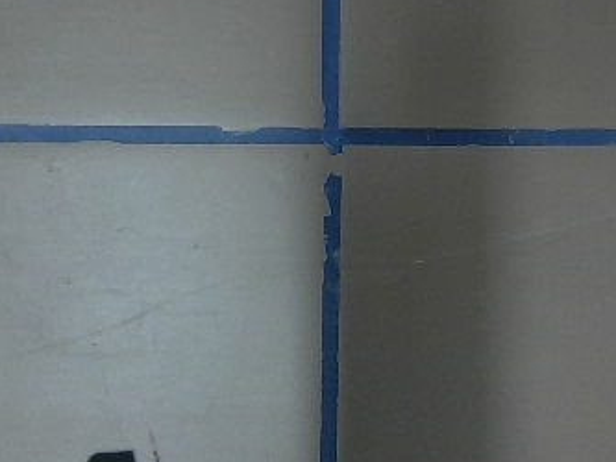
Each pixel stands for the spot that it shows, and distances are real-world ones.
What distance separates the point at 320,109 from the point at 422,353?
0.519ft

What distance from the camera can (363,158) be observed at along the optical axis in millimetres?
492

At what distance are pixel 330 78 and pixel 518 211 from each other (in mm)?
135

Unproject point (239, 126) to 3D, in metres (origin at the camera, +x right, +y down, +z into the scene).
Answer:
(-0.039, -0.060, 0.486)

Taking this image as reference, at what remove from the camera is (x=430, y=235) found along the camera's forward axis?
0.503 metres

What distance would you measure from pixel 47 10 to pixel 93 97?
5.4cm

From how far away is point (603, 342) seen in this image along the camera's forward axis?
52.0 centimetres

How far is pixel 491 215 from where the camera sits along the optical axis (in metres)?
0.501

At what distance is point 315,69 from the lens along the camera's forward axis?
18.90 inches

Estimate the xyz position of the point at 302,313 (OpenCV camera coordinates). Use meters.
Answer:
(-0.003, 0.048, 0.511)

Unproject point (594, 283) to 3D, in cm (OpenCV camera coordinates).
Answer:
(17.1, 3.1, 51.1)

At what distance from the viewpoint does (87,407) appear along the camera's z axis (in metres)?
0.521

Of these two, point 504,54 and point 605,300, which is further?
point 605,300

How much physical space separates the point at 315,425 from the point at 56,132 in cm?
23.0

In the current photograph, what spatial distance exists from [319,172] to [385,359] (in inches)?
4.71

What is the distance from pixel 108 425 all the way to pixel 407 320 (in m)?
0.188

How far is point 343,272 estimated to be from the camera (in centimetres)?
50.6

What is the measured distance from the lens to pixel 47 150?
48.7 centimetres

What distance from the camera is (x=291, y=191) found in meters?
0.495

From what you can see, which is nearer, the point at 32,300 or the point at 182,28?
the point at 182,28
